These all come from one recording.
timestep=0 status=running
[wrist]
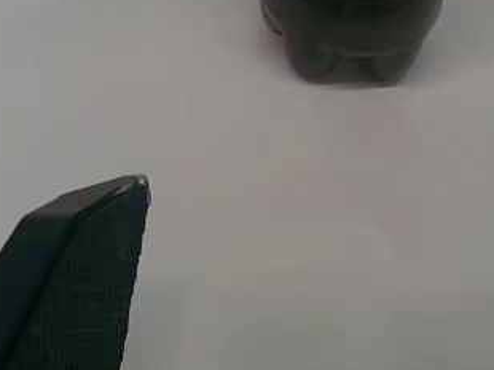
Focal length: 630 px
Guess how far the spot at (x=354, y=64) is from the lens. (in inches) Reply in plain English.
About 8.1 inches from the camera.
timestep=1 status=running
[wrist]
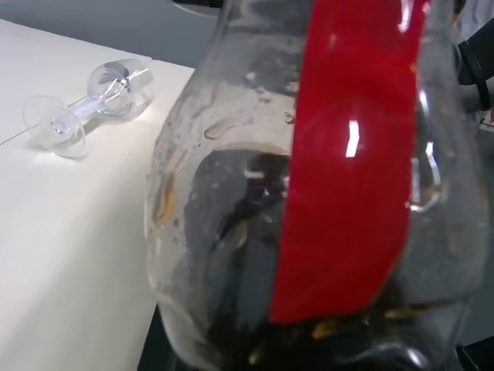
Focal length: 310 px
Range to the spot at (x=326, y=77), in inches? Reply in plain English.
The depth is 4.0 inches.
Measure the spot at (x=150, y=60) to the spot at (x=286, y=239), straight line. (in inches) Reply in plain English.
Estimated: 24.8 inches.
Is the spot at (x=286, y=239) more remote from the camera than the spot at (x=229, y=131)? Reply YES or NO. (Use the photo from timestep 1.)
NO
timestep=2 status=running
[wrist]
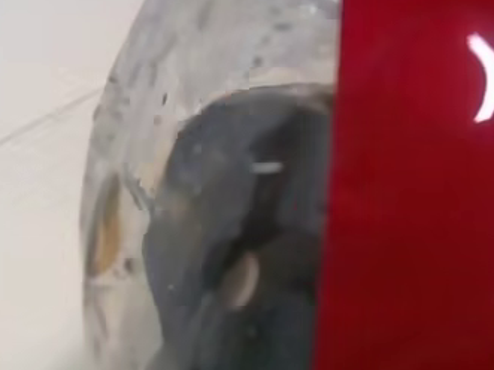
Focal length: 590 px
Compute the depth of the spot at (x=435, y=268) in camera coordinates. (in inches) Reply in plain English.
It's about 2.6 inches away.
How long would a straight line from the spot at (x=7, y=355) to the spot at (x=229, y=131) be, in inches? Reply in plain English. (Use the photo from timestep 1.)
Around 7.3 inches.
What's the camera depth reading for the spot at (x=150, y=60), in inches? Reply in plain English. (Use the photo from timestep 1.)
23.6 inches from the camera.
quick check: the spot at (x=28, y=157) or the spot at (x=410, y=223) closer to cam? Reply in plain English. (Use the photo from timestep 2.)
That's the spot at (x=410, y=223).
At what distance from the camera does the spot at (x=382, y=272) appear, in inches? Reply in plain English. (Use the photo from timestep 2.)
I'd say 2.6 inches.
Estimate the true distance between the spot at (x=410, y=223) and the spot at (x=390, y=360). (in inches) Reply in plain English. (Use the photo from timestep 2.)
approx 0.6 inches
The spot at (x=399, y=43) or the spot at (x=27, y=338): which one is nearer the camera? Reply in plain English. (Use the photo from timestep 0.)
Should be the spot at (x=27, y=338).
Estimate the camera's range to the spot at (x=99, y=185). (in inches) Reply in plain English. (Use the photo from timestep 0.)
It's roughly 4.0 inches from the lens.
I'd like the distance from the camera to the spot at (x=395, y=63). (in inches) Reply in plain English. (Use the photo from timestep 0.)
Looks like 7.8 inches.
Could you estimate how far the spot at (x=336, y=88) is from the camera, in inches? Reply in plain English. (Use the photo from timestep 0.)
Close to 8.1 inches.
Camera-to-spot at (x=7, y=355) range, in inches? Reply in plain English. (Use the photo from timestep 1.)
That's 7.0 inches.
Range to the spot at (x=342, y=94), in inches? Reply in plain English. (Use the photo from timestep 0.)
Depth: 8.1 inches.
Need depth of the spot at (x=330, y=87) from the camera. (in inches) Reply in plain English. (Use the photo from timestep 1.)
It's roughly 4.0 inches from the lens.
